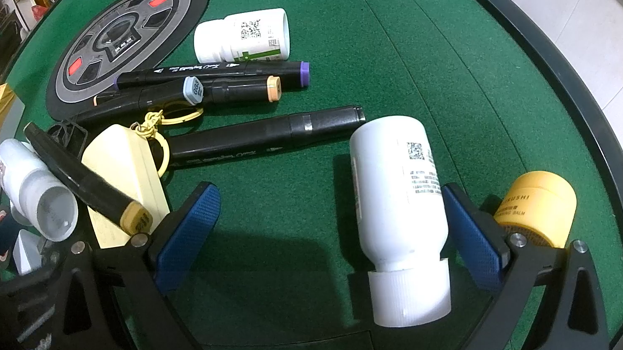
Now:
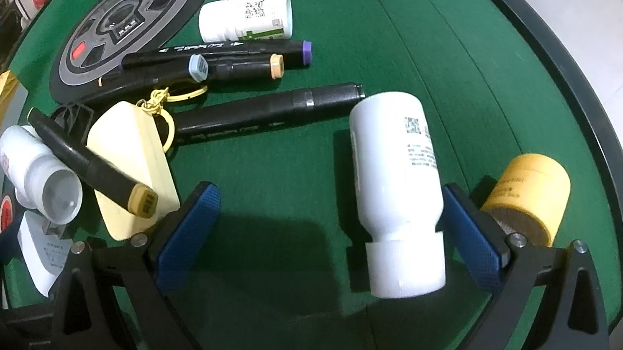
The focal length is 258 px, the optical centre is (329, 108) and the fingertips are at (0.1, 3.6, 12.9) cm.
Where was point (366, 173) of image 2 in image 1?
[368, 200]
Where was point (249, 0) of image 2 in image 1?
[245, 20]
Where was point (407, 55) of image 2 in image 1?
[405, 72]
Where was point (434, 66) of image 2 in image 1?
[432, 80]
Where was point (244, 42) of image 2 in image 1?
[240, 63]
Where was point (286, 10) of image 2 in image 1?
[283, 30]
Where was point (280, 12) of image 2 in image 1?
[277, 32]
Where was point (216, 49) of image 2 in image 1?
[211, 71]
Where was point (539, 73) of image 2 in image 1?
[536, 80]
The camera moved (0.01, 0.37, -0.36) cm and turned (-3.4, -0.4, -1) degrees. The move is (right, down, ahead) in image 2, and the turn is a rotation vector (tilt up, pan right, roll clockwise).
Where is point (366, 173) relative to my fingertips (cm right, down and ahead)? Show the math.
In image 1: (368, 200)
Lens distortion: too large to triangulate
Estimated depth ≈ 9.2 cm
Right of the camera = (x - centre x) * depth / focal length = (366 - 329) * 9.2 / 258 = 1.3 cm
Down from the camera = (y - centre y) * depth / focal length = (173 - 108) * 9.2 / 258 = 2.3 cm
Offset = (right, down, depth) - fingertips = (1.3, 2.3, 9.2) - (0.1, 3.6, 12.9) = (1.2, -1.3, -3.7) cm
Is that point where the fingertips would close? no
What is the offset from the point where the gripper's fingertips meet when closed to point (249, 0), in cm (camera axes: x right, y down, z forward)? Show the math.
In image 1: (245, 20)
Lens distortion: too large to triangulate
Estimated depth ≈ 14.1 cm
Right of the camera ≈ -4.8 cm
Down from the camera ≈ -6.5 cm
Offset = (right, down, depth) - fingertips = (-4.8, -6.5, 14.1) - (0.1, 3.6, 12.9) = (-4.9, -10.1, 1.2) cm
Is that point where the fingertips would close? no
